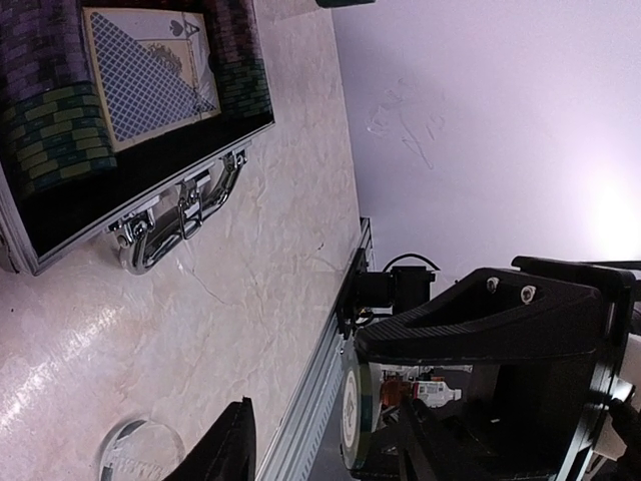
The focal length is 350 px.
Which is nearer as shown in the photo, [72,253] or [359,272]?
[72,253]

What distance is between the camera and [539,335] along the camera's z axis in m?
0.091

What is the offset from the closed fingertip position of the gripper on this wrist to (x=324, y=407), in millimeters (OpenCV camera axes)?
(2, 174, 351)

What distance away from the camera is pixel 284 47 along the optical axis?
348 mm

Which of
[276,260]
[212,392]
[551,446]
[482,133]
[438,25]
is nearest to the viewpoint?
[551,446]

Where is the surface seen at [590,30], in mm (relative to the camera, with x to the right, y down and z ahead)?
(519, -407, 457)

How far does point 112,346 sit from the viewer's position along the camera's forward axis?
14.6cm

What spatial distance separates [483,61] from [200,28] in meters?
0.580

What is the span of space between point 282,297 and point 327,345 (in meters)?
0.168

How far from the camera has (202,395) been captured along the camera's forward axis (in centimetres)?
21.3

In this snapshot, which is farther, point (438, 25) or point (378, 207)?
point (378, 207)

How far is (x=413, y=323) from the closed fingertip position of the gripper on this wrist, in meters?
0.043

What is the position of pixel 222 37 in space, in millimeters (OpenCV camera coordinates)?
(-59, -122, 183)

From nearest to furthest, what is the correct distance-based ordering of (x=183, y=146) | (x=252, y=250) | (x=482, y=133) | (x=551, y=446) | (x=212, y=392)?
(x=551, y=446) → (x=183, y=146) → (x=212, y=392) → (x=252, y=250) → (x=482, y=133)

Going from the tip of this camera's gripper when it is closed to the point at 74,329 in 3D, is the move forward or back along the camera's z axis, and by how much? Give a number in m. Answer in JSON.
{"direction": "forward", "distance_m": 0.031}

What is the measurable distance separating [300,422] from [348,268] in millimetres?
290

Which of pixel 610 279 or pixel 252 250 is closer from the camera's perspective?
pixel 610 279

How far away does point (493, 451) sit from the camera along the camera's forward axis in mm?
106

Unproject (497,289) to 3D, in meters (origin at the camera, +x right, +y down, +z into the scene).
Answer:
(0.068, 0.019, 0.125)

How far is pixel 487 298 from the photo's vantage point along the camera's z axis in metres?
0.130

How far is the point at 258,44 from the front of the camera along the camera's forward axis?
0.653ft

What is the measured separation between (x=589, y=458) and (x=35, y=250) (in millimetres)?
215

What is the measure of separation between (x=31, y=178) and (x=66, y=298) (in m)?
0.064

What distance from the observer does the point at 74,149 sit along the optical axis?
0.088 m

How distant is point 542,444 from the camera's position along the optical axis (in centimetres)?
10.0

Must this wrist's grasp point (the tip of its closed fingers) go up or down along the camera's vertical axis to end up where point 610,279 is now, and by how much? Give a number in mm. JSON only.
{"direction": "up", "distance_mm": 37}

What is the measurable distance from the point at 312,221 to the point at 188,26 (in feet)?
0.972
